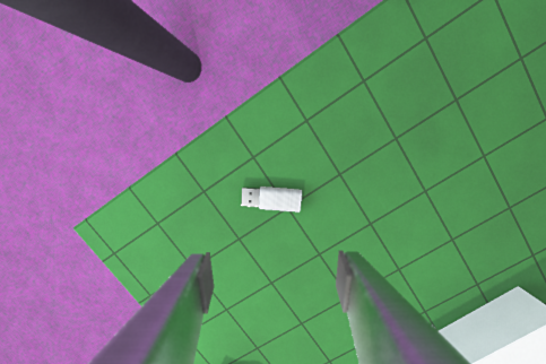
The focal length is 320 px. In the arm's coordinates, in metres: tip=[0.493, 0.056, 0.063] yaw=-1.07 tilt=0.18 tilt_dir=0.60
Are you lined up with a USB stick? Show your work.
USB stick: pixel (271, 198)
Where the gripper would land: (276, 205)
Gap right in the image ≈ -0.003 m
Gap up in the image ≈ 0.005 m
Image right, in the arm's axes = (cos(yaw), sin(yaw)) = (cos(-1.07), sin(-1.07)) = (0.480, -0.877)
Image up, in the arm's axes = (-sin(yaw), cos(yaw)) = (0.877, 0.480)
Move = gap right × image right + gap up × image up = -0.003 × (0.480, -0.877) + 0.005 × (0.877, 0.480) = (0.003, 0.005) m
Target = tip + move = (0.493, 0.056) + (0.003, 0.005) = (0.496, 0.061) m
Distance to move = √(0.003² + 0.005²) = 0.006 m
Lined up (within 0.02 m)? 0.006 < 0.02, so yes
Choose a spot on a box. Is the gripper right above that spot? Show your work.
Box: pixel (511, 347)
Where the gripper would land: (276, 205)
Gap right in the image ≈ 0.146 m
Gap up in the image ≈ -0.086 m
Image right, in the arm's axes = (cos(yaw), sin(yaw)) = (cos(-1.07), sin(-1.07)) = (0.480, -0.877)
Image up, in the arm's axes = (-sin(yaw), cos(yaw)) = (0.877, 0.480)
Move = gap right × image right + gap up × image up = 0.146 × (0.480, -0.877) + (-0.086) × (0.877, 0.480) = (-0.005, -0.169) m
Target = tip + move = (0.493, 0.056) + (-0.005, -0.169) = (0.488, -0.113) m
Distance to move = √((-0.005)² + (-0.169)²) = 0.169 m
Lined up (within 0.02 m)? 0.169 ≥ 0.02, so no
